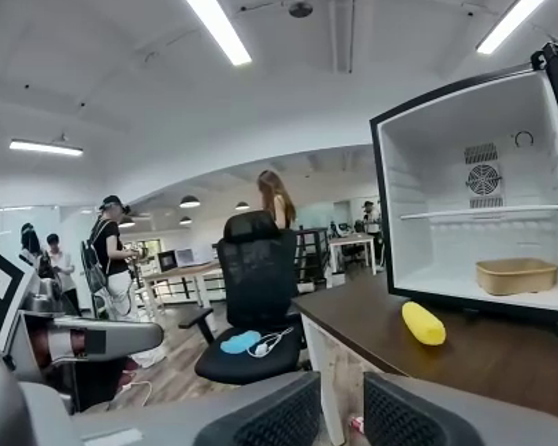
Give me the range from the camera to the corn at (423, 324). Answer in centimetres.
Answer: 25.7
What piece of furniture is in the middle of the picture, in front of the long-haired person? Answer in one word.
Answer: Chair
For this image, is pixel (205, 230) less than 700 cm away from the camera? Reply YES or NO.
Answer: YES
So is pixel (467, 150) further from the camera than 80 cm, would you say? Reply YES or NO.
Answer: NO
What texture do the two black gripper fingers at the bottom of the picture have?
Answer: A raised, bumpy grid texture
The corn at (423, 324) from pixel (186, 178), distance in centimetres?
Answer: 379.7
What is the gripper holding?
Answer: Nothing
